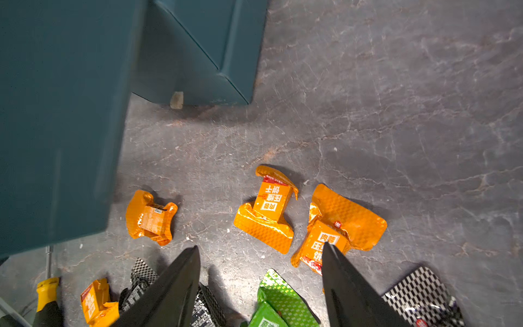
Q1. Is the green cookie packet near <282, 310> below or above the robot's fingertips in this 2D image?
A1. below

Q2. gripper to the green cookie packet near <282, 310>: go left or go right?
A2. right

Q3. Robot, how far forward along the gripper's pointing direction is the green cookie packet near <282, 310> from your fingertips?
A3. around 4.0 cm

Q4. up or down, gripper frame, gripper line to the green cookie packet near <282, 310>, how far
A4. 12.5 cm down

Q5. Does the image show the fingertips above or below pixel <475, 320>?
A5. above

